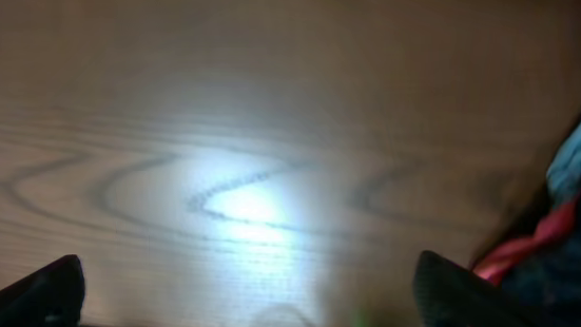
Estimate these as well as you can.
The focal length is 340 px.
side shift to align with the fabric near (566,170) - right: 22 centimeters
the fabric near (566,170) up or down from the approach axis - down
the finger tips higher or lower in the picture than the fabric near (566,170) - lower
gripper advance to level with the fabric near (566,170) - 14 centimeters
